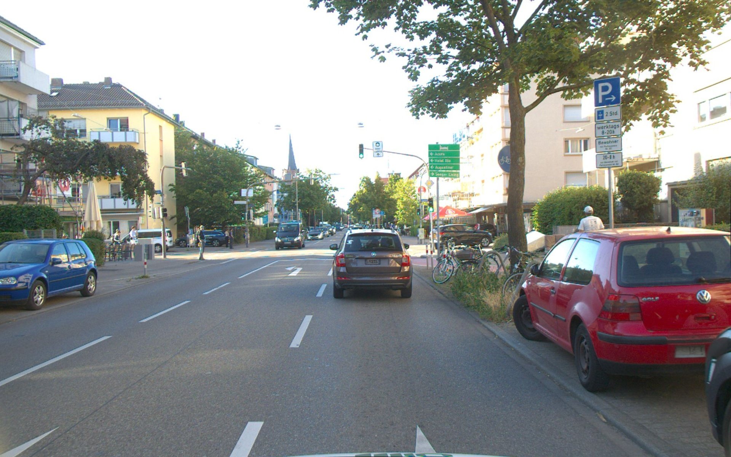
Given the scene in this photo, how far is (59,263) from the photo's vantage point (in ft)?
46.6

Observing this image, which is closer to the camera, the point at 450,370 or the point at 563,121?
the point at 450,370

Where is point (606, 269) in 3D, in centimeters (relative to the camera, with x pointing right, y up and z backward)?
(211, -38, -552)

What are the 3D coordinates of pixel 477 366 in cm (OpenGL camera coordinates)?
(117, -149, -677)

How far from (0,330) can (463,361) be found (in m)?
8.31

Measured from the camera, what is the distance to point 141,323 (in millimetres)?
10404

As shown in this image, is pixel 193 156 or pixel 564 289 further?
pixel 193 156

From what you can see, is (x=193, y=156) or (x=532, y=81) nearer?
(x=532, y=81)

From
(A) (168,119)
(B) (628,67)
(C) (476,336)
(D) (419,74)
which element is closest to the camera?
(C) (476,336)

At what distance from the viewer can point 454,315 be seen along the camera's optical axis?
10747mm

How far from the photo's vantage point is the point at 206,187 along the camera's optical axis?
58865 millimetres

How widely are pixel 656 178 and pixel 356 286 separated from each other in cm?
1909

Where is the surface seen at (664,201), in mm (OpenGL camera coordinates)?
(13240, 994, -27807)

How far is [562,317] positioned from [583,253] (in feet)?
2.31

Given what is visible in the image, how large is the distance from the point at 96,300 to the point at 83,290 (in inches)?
35.2

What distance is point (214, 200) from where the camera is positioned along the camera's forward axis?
5840 centimetres

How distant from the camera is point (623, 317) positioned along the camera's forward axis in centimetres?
517

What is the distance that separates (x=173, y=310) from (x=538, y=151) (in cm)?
4586

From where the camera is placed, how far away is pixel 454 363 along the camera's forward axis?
23.0ft

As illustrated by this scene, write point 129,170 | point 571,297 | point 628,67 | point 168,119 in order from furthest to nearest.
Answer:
point 168,119 → point 129,170 → point 628,67 → point 571,297

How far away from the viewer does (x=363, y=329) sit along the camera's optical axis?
916 centimetres

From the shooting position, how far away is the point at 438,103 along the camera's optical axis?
14252 millimetres

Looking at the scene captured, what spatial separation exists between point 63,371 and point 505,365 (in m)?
4.89
